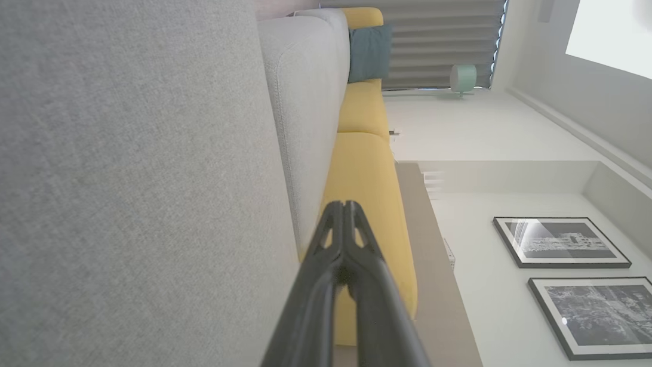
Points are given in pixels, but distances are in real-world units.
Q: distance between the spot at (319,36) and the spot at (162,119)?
38.5 inches.
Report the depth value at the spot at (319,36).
40.7 inches.
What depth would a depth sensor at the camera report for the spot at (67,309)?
5.1 inches.
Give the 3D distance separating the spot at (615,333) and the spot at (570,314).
6.9 inches.
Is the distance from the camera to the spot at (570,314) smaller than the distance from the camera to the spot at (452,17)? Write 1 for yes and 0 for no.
1
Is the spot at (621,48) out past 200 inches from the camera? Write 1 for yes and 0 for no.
0
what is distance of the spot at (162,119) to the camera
7.3 inches.
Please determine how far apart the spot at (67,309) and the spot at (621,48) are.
124.9 inches.
